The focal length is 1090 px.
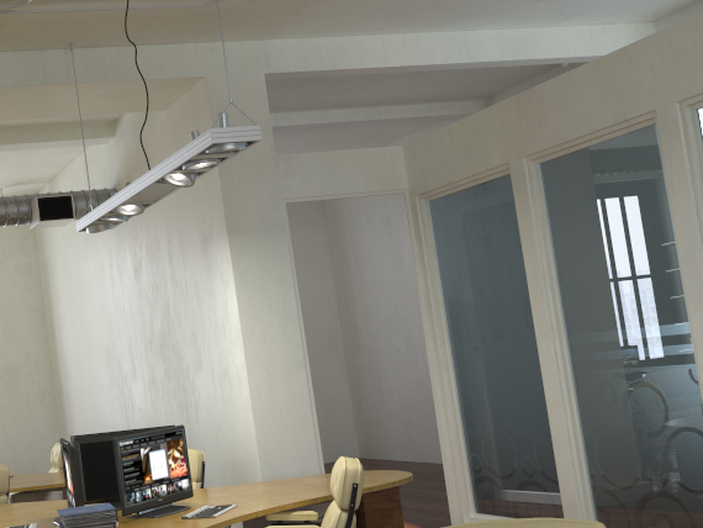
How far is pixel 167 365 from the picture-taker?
10944 millimetres

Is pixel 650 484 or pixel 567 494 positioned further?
pixel 567 494

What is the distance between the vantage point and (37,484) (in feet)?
33.7

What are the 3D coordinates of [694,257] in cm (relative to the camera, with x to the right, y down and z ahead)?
(204, -3, 758)

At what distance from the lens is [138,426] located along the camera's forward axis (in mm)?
11930

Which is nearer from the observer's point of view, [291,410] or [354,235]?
[291,410]

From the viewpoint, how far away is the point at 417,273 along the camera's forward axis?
33.3ft

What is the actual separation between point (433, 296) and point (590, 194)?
2.05 meters

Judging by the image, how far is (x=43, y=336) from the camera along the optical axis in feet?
50.1

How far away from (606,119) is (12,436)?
9858 millimetres

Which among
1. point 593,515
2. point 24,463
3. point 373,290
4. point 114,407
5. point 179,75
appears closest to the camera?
point 593,515

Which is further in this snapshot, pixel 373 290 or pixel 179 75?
pixel 373 290

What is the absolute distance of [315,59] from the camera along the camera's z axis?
32.7ft

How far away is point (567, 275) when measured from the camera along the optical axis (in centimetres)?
869

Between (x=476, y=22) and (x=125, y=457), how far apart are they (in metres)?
5.54

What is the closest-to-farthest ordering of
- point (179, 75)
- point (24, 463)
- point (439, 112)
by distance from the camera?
point (179, 75) → point (439, 112) → point (24, 463)

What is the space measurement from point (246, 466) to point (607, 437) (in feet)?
9.31

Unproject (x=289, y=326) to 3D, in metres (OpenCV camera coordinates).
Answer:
(-0.52, 0.53, 9.49)

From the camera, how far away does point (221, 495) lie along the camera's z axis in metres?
7.92

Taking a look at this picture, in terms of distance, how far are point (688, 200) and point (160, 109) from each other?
4.76m

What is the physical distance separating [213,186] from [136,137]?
6.69ft

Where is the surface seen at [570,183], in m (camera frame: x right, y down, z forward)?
(1.51, -0.57, 8.58)

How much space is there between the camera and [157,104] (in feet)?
33.0
